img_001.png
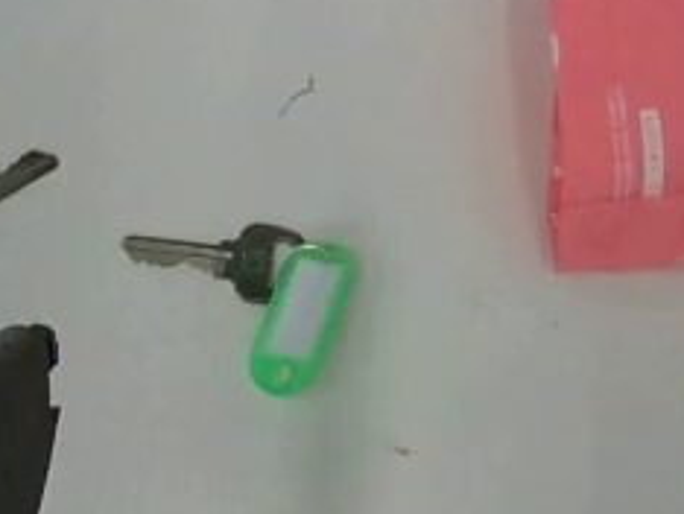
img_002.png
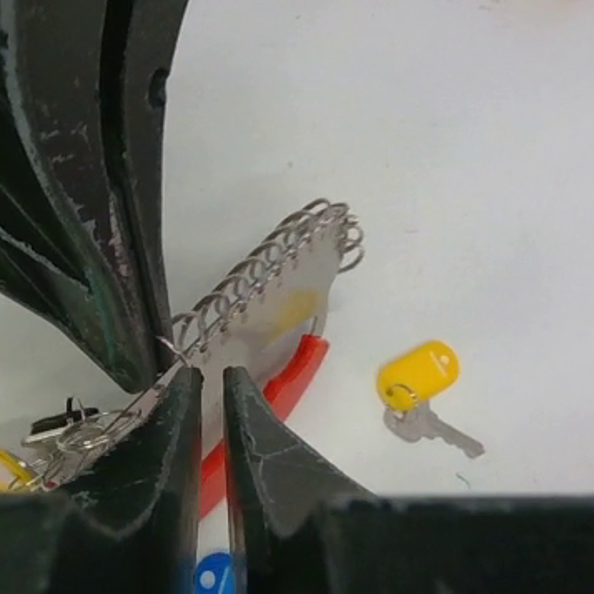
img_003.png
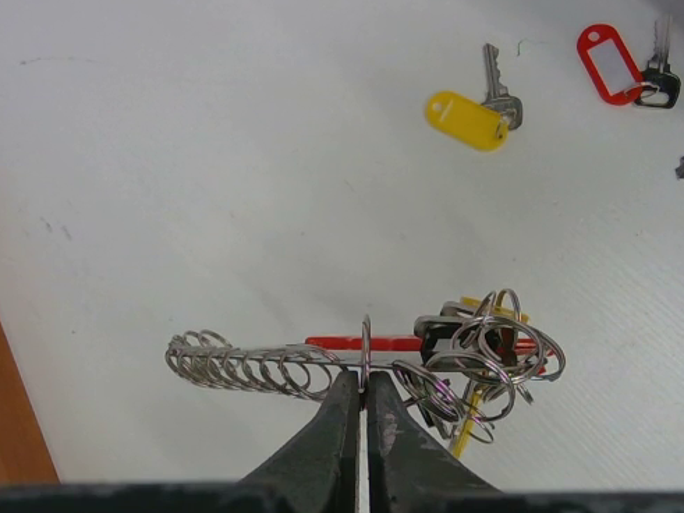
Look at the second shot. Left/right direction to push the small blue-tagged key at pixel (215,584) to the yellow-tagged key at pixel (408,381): right.
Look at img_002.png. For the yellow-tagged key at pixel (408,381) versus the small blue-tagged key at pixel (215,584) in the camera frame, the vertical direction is up.
